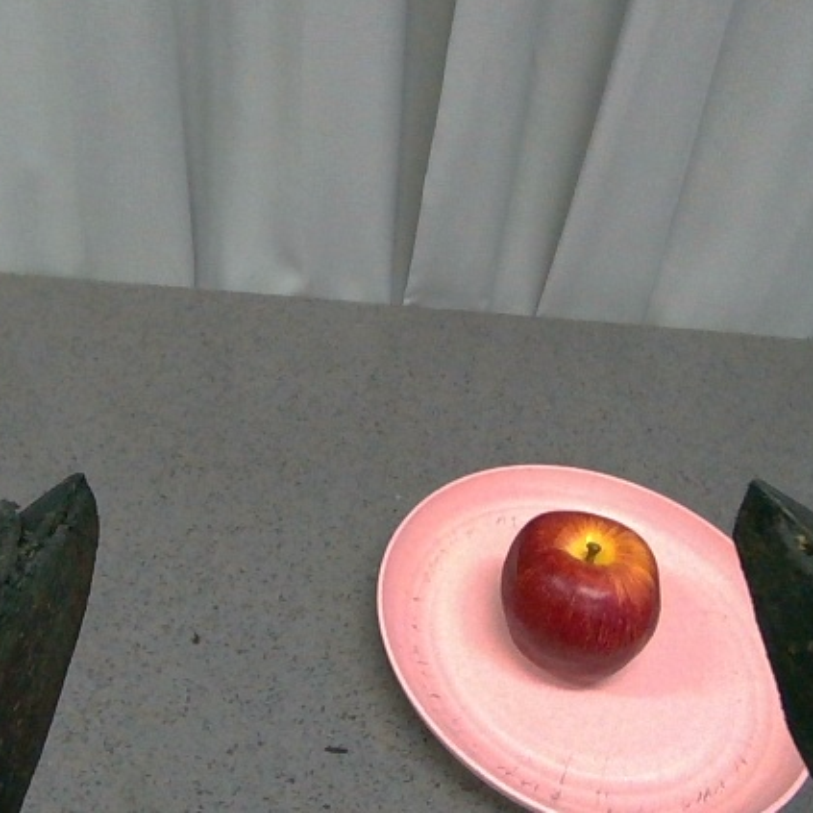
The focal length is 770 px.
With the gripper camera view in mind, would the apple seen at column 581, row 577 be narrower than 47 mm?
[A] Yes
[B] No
[B]
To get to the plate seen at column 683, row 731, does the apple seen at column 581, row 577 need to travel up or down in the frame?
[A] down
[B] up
[A]
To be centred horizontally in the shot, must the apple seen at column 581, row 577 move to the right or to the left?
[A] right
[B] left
[B]
